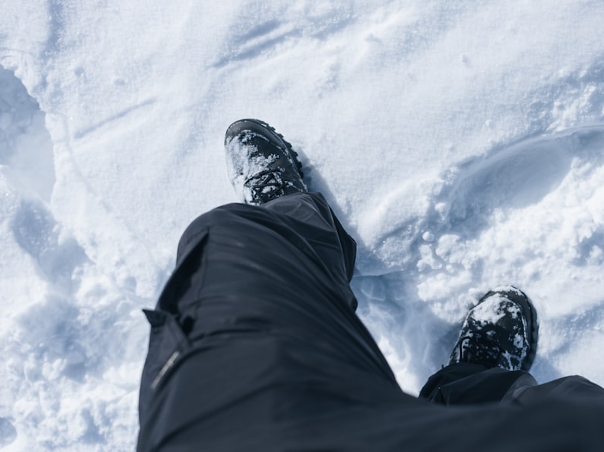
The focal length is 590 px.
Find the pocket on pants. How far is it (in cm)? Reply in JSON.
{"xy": [162, 348], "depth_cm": 56.7}
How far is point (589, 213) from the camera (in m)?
0.86
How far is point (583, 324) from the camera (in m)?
0.87
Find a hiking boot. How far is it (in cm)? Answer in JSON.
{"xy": [499, 331], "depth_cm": 88.6}
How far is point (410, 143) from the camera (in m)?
0.88
